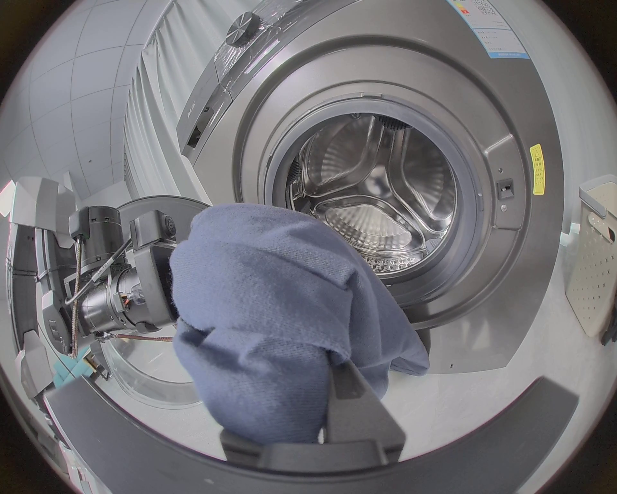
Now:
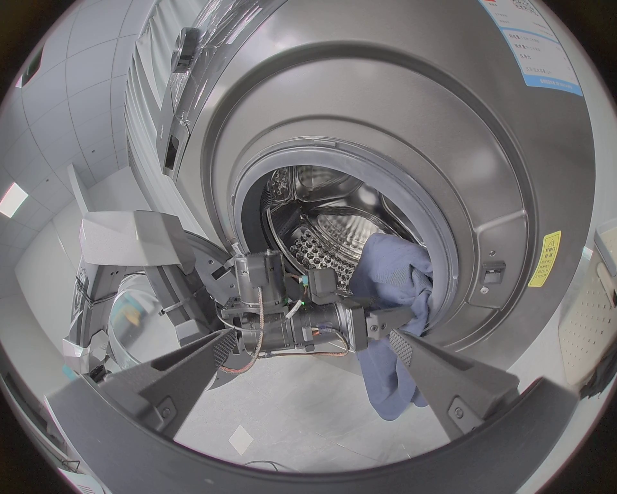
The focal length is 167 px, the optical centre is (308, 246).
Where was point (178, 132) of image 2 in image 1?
[216, 102]
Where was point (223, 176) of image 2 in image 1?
[260, 140]
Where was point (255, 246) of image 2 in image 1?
hidden
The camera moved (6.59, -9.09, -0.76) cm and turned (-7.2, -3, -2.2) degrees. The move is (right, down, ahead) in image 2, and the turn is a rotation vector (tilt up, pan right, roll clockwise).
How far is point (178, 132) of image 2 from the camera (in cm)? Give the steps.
In image 1: (216, 102)
Lens distortion: too large to triangulate
Depth ~ 18.1 cm
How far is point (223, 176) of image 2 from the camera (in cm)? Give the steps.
In image 1: (260, 140)
Lens distortion: too large to triangulate
Depth ~ 21.3 cm
